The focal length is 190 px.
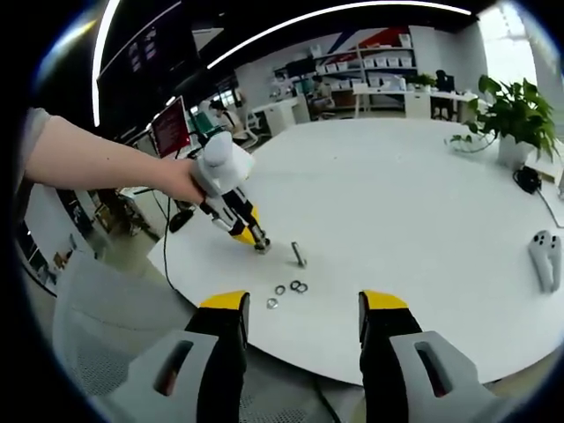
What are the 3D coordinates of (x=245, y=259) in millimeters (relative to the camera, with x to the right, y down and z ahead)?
(-104, 99, 367)

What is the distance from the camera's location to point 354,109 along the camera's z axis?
4.263m

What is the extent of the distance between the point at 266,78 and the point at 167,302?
608.5 cm

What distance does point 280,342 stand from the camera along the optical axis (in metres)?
0.219

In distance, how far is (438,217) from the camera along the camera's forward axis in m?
0.303

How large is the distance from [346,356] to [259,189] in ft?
1.676

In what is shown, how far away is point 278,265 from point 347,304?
0.483 feet

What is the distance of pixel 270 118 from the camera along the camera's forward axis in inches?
130.69

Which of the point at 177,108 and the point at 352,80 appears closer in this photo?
the point at 177,108

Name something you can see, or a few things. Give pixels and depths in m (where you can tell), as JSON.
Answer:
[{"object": "stud", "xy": [298, 255], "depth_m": 0.301}, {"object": "washers", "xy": [298, 285], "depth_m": 0.289}, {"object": "potted plant", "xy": [515, 110]}, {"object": "white hand controller", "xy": [546, 260]}]

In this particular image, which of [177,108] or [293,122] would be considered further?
[293,122]

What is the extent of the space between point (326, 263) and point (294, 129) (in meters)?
0.987

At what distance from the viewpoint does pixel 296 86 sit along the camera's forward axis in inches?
132.67

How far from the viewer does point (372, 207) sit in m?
0.385

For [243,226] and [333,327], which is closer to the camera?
[333,327]

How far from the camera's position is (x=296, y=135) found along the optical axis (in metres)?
0.980

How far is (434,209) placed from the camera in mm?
323

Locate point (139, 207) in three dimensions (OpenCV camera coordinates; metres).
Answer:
(-1.812, -0.045, 1.600)
